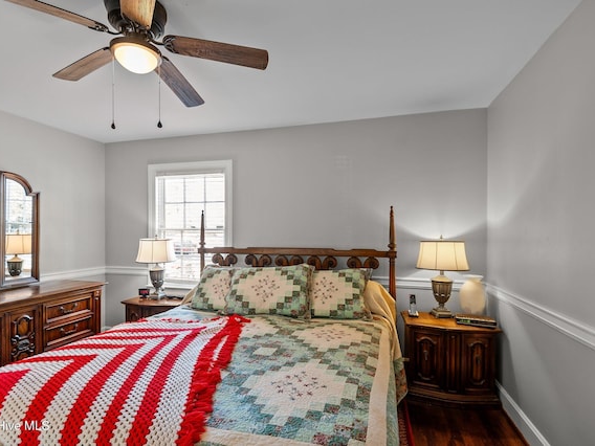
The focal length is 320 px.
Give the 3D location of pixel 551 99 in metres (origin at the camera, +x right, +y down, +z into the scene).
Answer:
(1.47, -0.71, 1.90)

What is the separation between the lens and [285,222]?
11.1 feet

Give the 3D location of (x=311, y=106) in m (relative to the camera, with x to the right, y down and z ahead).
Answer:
(0.12, -1.04, 2.86)

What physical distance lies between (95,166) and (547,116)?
174 inches

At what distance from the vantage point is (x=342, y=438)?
3.54 feet

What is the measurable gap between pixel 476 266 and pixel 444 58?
179 centimetres

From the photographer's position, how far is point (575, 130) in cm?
167

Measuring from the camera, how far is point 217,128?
3.46m

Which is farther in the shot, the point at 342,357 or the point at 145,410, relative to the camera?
the point at 342,357

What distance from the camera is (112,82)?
2341 mm

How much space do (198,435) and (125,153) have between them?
3.74m

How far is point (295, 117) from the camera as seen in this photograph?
314cm

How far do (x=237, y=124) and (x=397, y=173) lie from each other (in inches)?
66.7

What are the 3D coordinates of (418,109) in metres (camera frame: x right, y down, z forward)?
(1.10, -1.03, 2.95)

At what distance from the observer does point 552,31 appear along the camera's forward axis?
183 centimetres

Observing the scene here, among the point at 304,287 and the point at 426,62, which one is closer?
the point at 426,62

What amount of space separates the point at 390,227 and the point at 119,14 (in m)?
2.44

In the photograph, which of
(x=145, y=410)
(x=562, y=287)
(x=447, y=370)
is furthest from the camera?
(x=447, y=370)

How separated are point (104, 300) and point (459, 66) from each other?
4.42 m

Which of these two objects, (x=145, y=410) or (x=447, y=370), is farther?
(x=447, y=370)

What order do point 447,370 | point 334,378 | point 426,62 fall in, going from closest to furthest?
point 334,378 → point 426,62 → point 447,370

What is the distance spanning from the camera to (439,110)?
2.98 metres

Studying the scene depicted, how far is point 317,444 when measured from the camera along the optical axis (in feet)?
3.43
